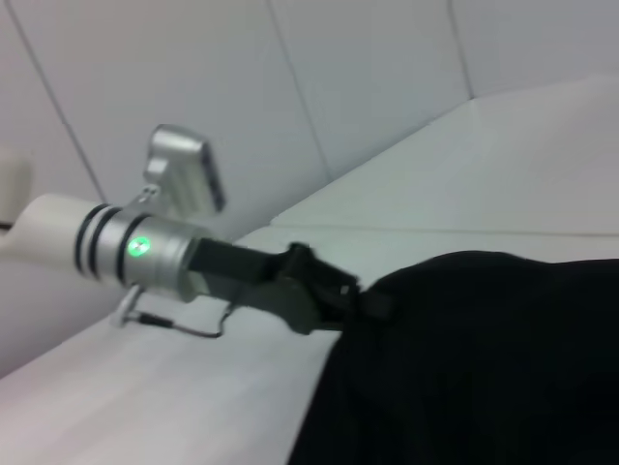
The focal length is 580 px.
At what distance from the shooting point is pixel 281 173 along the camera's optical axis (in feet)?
3.479

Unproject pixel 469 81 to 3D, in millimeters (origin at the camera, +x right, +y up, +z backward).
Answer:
(333, 328, -1275)

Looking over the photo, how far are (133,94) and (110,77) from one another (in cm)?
4.0

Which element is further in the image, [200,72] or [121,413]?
[200,72]

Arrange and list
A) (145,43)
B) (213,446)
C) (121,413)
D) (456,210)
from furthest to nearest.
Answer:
(145,43), (456,210), (121,413), (213,446)

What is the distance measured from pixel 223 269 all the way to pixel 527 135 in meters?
0.649

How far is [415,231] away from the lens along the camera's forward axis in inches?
27.55

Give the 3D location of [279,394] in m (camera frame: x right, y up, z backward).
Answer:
(-0.030, -0.131, -0.478)

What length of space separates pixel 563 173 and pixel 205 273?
1.559 ft

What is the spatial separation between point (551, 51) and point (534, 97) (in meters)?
0.087

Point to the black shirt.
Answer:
(484, 368)

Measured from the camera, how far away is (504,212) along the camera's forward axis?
648 millimetres

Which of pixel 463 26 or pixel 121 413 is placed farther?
pixel 463 26

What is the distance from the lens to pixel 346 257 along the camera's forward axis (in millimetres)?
705

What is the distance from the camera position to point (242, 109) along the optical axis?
1.005 metres

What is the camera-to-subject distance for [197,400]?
1.712ft

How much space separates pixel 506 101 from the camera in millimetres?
1163

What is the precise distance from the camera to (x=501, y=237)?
23.38 inches
